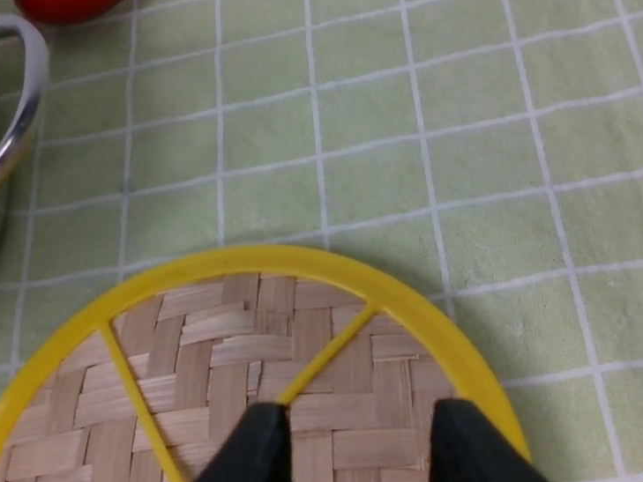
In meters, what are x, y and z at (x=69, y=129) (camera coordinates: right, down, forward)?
(-0.134, -0.060, 0.429)

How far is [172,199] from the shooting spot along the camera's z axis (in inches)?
15.30

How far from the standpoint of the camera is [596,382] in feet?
0.973

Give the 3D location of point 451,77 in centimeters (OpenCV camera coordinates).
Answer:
(6.1, -7.8, 37.9)

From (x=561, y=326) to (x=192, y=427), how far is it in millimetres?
147

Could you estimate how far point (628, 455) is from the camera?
0.282 meters

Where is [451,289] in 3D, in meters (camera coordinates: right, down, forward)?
(0.053, 0.020, 0.329)

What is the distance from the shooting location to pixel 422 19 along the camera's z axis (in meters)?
0.401

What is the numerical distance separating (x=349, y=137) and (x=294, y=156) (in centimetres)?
2.8

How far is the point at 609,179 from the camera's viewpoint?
0.334 m

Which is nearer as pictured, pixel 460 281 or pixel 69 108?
pixel 460 281

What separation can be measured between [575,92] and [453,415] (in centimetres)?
28.2

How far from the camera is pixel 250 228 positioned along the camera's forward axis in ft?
1.209

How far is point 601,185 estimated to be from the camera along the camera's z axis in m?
0.333

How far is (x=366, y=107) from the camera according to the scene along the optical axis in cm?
38.4

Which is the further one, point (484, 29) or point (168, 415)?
point (484, 29)

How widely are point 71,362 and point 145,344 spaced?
0.036 metres

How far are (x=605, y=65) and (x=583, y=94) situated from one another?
0.018 m

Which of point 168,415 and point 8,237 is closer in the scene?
point 168,415

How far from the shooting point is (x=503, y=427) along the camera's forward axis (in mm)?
278

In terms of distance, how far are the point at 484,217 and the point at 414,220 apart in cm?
3.0
